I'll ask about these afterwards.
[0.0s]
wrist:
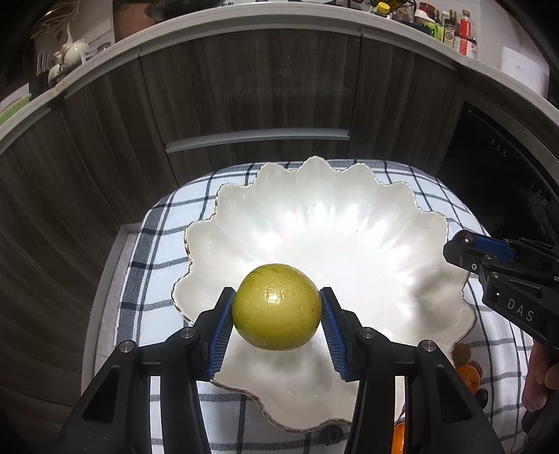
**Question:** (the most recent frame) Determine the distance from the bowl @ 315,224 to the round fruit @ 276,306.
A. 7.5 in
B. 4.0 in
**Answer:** A. 7.5 in

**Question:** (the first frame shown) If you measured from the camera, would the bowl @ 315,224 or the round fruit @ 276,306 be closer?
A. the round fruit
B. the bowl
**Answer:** A. the round fruit

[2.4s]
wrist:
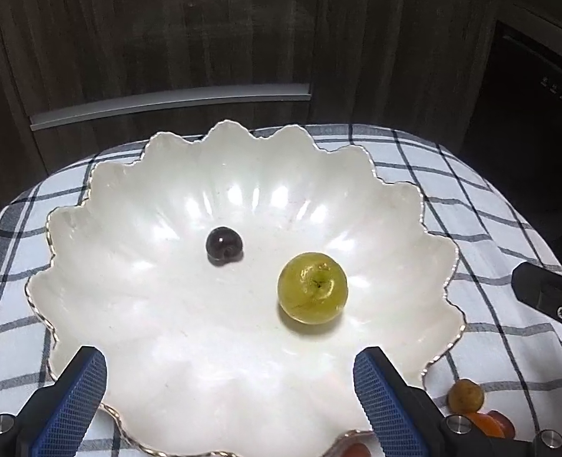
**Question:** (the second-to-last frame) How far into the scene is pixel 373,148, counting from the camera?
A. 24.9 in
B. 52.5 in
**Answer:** A. 24.9 in

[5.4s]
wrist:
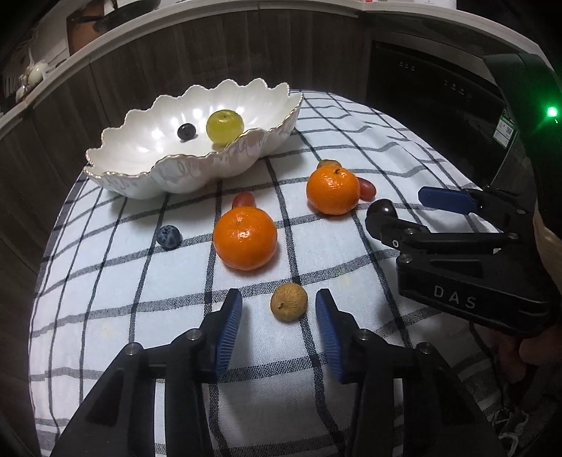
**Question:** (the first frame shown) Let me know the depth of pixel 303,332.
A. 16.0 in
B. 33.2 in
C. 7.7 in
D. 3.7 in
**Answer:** D. 3.7 in

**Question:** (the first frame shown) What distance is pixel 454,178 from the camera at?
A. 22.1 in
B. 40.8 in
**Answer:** A. 22.1 in

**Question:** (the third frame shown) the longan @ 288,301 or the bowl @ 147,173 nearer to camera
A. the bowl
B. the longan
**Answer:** B. the longan

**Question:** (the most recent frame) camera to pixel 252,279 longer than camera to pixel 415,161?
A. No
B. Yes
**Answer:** A. No

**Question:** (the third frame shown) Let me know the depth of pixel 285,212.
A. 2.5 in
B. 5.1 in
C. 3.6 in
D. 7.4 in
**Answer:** D. 7.4 in

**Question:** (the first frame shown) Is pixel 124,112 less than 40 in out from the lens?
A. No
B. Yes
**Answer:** B. Yes

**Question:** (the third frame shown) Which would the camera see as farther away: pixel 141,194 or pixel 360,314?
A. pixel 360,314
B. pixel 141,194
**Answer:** B. pixel 141,194

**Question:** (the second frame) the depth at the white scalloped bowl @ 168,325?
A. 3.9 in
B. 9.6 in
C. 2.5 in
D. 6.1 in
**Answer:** B. 9.6 in

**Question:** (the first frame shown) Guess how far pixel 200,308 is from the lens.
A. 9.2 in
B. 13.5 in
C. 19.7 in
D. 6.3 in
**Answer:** D. 6.3 in

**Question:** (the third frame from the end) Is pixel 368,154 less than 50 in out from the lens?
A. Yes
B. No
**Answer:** A. Yes

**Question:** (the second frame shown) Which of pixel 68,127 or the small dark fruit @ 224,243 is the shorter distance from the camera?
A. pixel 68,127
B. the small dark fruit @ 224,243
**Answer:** B. the small dark fruit @ 224,243

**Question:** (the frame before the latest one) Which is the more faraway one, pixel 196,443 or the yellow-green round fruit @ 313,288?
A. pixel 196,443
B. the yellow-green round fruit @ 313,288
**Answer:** B. the yellow-green round fruit @ 313,288

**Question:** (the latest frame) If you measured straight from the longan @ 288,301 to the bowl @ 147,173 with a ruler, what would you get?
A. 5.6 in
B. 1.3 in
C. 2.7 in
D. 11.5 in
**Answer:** A. 5.6 in

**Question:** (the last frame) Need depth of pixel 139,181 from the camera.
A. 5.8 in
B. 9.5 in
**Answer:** A. 5.8 in

